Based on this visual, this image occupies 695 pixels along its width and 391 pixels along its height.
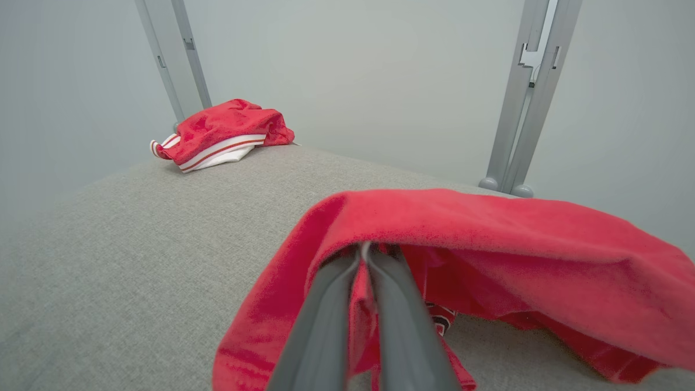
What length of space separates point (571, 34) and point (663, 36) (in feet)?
0.382

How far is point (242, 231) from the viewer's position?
0.283 metres

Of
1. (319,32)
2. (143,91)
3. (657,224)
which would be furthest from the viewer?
(143,91)

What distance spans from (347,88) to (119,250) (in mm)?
580

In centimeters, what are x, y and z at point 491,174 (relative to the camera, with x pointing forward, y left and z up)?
(61.1, -31.0, 4.5)

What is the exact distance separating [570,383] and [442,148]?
0.541m

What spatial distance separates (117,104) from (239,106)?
56.1cm

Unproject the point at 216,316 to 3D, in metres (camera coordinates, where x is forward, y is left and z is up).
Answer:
(0.207, 0.093, -0.087)

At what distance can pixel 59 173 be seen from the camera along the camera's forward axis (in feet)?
2.536

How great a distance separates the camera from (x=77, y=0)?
0.703m

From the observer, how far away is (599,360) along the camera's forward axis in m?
0.158

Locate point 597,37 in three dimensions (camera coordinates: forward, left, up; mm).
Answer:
(420, -385, 244)

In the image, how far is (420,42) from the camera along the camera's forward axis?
567 millimetres

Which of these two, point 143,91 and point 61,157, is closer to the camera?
point 61,157

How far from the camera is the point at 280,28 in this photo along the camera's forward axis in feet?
2.411

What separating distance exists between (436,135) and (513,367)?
21.18 inches

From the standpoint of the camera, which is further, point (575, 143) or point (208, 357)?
point (575, 143)

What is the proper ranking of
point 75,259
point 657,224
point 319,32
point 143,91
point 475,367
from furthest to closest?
1. point 143,91
2. point 319,32
3. point 657,224
4. point 75,259
5. point 475,367

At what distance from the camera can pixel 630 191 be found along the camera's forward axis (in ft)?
1.583

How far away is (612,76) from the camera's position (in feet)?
1.409

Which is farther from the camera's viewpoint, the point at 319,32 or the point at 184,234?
the point at 319,32

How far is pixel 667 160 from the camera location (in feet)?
1.424

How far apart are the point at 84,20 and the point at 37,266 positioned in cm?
80.3
